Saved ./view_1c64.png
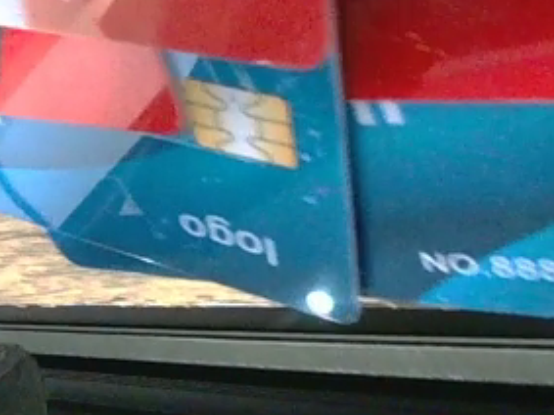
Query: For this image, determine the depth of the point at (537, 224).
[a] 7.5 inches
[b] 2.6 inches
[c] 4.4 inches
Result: b
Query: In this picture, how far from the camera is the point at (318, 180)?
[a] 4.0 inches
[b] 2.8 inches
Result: b
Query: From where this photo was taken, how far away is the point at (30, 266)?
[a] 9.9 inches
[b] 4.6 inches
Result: b
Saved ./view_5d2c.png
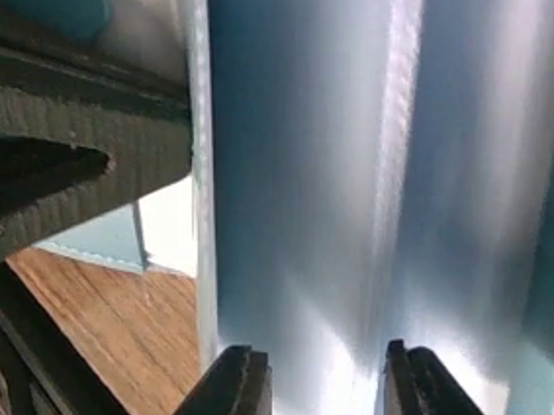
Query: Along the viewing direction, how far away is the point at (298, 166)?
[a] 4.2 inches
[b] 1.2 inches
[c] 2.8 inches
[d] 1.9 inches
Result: a
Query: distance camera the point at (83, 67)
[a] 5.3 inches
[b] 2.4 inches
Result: a
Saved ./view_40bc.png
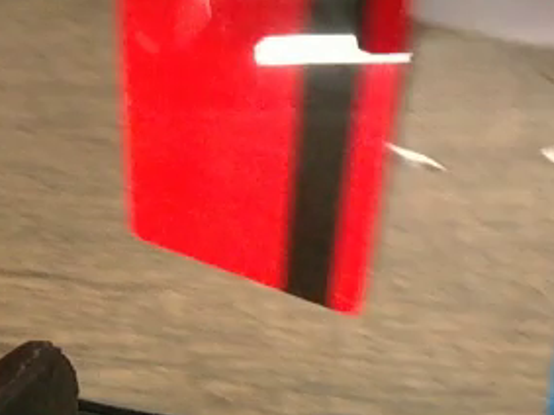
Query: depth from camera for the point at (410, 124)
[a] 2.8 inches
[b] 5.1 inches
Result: b
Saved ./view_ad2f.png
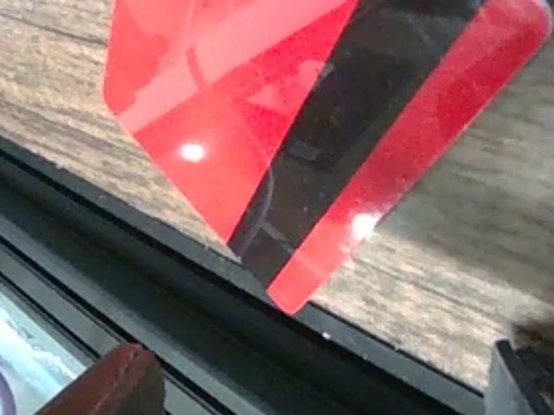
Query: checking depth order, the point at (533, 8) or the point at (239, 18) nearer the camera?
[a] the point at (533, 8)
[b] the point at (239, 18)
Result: a
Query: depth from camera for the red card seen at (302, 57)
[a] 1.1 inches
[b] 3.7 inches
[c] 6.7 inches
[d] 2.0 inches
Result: b
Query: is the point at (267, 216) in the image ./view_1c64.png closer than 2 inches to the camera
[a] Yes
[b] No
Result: b
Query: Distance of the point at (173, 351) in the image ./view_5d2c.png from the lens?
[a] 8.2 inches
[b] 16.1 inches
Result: a
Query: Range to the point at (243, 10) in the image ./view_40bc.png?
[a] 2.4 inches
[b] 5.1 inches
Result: b
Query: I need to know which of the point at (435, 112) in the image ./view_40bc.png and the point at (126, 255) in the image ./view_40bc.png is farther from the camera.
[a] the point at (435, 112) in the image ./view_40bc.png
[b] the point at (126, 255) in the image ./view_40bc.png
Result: b
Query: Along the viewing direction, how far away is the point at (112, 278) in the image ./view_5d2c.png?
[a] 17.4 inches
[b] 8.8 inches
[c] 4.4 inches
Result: b
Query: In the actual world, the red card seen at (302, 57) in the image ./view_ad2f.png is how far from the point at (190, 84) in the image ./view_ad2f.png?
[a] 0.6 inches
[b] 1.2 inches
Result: b
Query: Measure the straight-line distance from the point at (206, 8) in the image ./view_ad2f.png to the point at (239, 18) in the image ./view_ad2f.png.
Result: 0.3 inches
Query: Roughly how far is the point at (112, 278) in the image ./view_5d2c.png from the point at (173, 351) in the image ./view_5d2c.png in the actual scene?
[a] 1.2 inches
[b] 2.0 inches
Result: a
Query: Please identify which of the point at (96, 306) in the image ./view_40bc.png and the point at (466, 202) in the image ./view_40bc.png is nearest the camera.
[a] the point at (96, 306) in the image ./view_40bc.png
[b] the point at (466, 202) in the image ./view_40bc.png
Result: b
